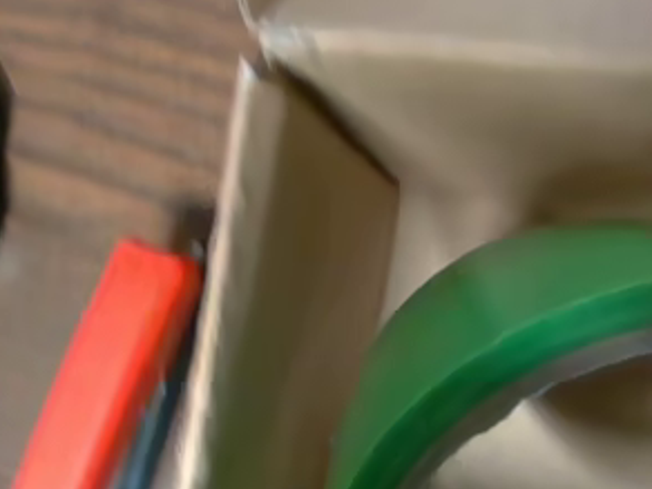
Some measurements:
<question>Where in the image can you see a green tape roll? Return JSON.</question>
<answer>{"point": [583, 318]}</answer>
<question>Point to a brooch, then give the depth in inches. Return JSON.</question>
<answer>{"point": null, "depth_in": null}</answer>
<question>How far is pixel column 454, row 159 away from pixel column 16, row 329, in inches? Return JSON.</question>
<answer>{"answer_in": 6.3}</answer>
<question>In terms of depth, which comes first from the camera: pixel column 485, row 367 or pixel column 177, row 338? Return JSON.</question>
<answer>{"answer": "pixel column 485, row 367"}</answer>
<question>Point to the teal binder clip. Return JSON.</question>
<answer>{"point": null}</answer>
